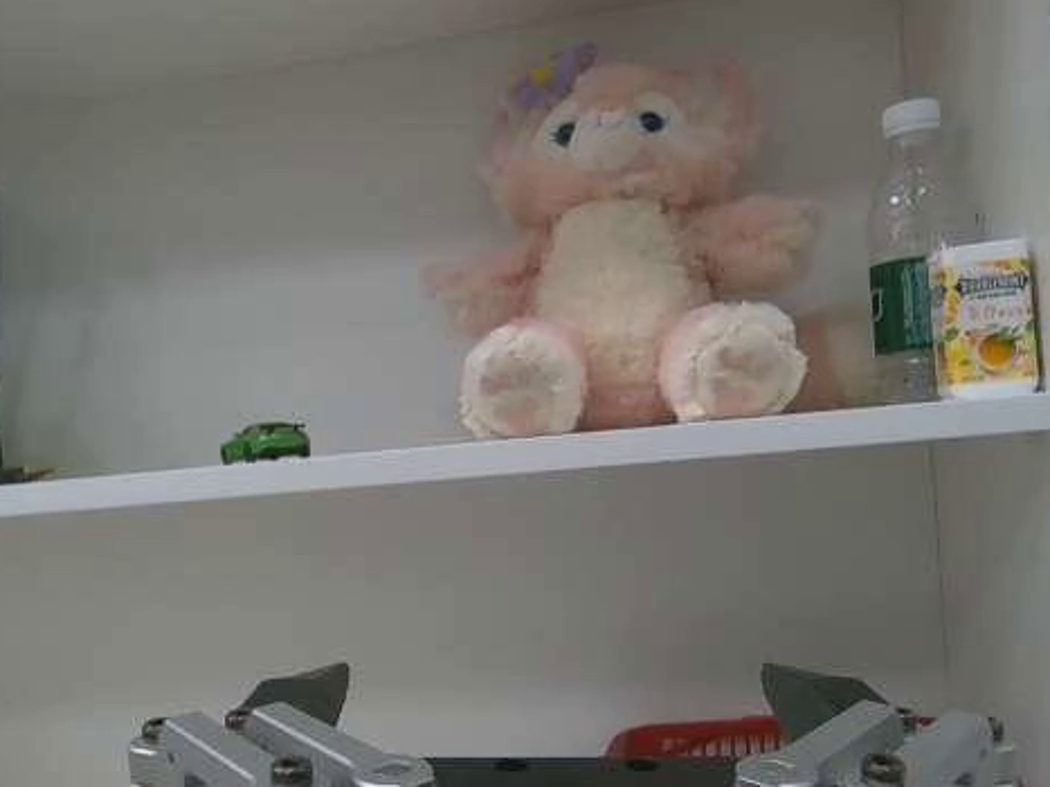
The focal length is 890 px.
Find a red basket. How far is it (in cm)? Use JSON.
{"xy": [740, 736], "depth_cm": 67.0}
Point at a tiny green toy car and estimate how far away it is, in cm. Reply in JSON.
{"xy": [266, 441], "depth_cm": 53.8}
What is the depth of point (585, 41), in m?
0.675
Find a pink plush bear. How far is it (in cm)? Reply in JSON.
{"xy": [621, 318], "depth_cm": 53.7}
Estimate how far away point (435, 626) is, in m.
0.722
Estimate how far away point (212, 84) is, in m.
0.730
